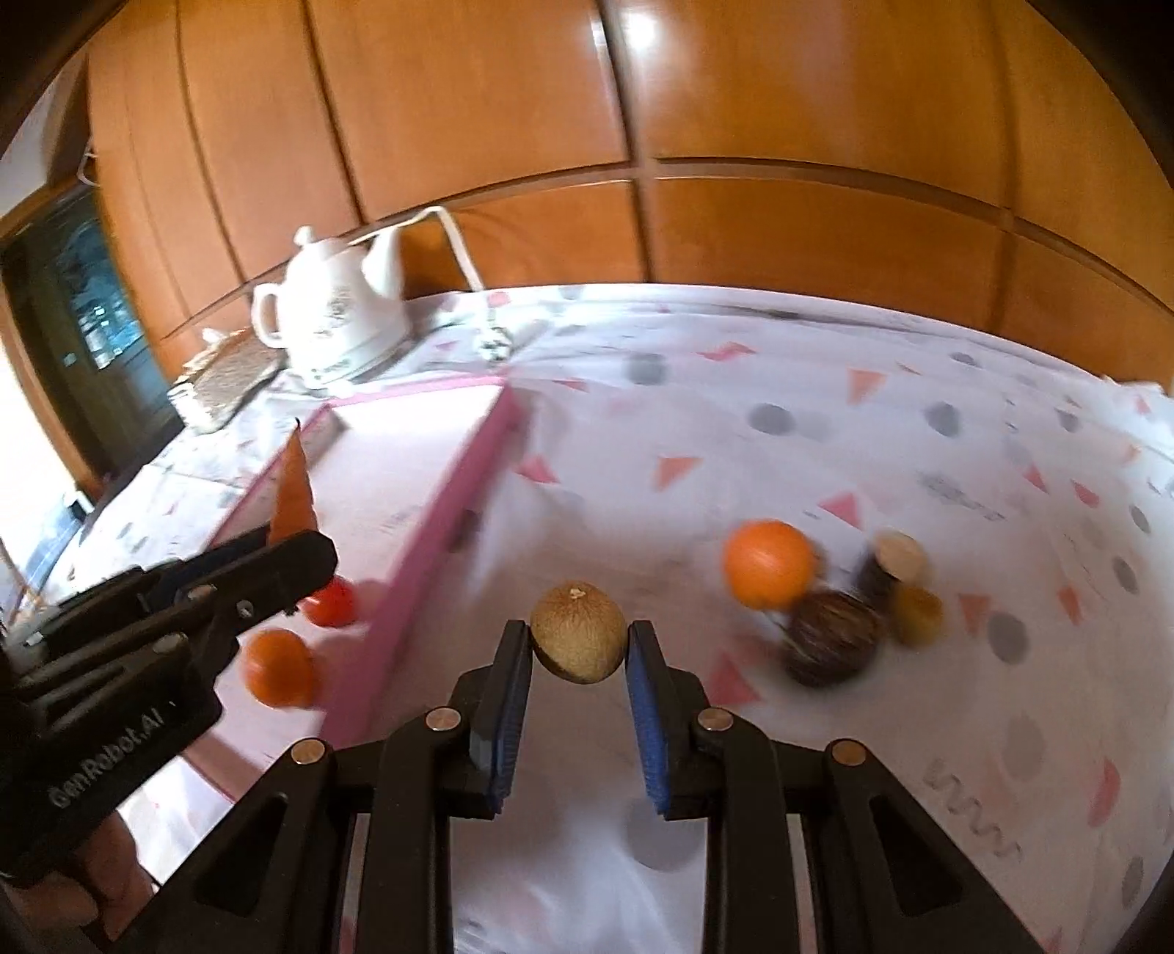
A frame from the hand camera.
- With x increasing to the right across the image, is the x-coordinate of the orange near (x=767, y=563) greater than that of the kiwi?
- Yes
- Suppose the gripper picks items starting from the bottom of the frame and working up. Which of the dark brown round fruit near (x=833, y=637) or the carrot does it pick second?
- The carrot
- If the orange near (x=767, y=563) slid into the kiwi, which way would the kiwi get knocked from the camera's view, left or right?
- Left
- If the photo were rotated 180 degrees, which side of the carrot would the dark brown round fruit near (x=833, y=637) be on, left or right?
- Left
- Moving at the same steady speed straight from the camera, which could the gripper reach first, the orange near (x=767, y=563) or the kiwi?
- The kiwi
- If someone said the tomato near (x=332, y=600) is to the right of the dark brown round fruit near (x=833, y=637) in this photo, would they be wrong?
- Yes
